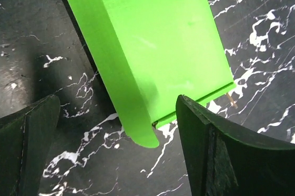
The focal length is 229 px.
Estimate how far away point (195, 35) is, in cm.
18.1
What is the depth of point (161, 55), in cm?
17.5
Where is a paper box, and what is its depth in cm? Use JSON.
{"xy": [157, 34], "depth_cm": 17.3}
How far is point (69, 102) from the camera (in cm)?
18.7
